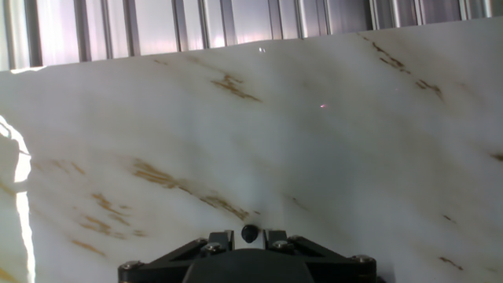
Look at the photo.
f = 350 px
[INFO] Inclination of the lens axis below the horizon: 88°
